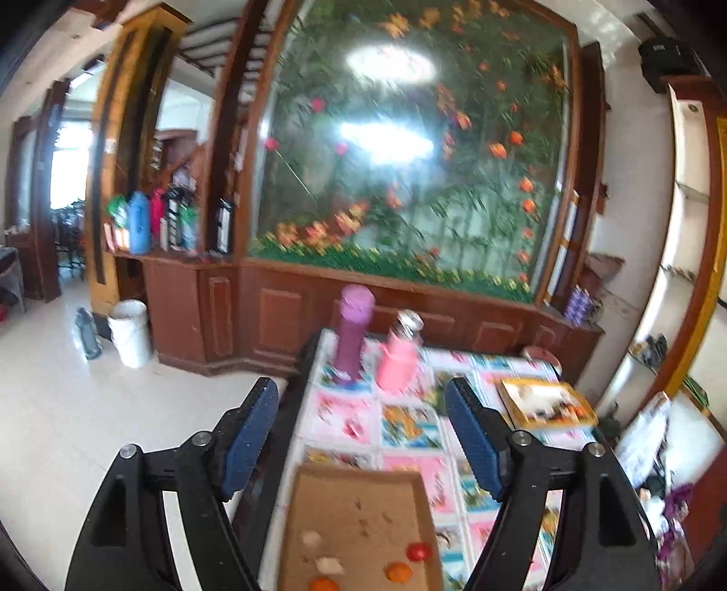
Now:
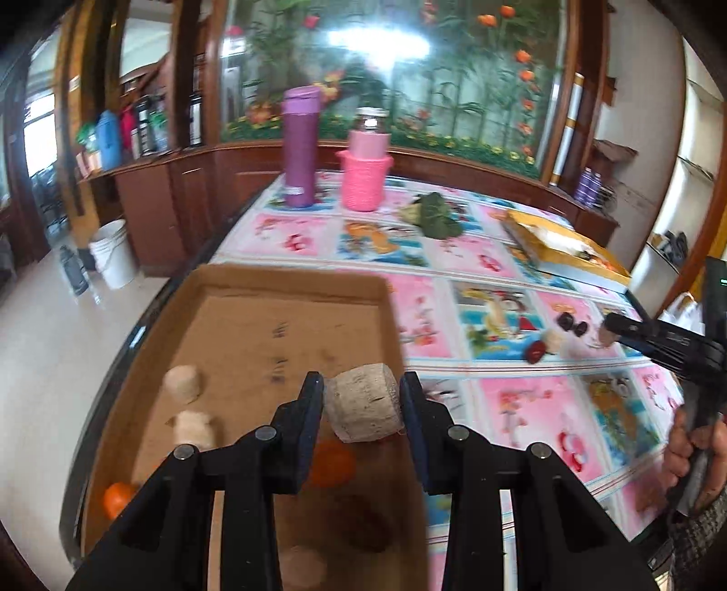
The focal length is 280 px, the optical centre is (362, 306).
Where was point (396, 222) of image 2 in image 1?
[419, 404]
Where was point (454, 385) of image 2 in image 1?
[455, 529]
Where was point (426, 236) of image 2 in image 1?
[440, 416]
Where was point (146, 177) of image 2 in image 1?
[174, 275]
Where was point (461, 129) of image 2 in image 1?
[467, 261]
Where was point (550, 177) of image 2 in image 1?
[543, 297]
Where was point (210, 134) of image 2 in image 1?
[238, 247]
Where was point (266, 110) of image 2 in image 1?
[293, 233]
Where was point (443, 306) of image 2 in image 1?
[451, 478]
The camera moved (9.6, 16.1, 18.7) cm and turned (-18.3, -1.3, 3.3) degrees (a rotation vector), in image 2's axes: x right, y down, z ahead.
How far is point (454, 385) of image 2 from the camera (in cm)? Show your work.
In image 1: (455, 529)
Lens distortion: too large to triangulate
Depth by eye ≈ 23.3 cm
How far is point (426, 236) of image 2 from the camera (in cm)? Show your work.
In image 1: (440, 416)
Lens distortion: too large to triangulate
Depth by eye ≈ 44.0 cm
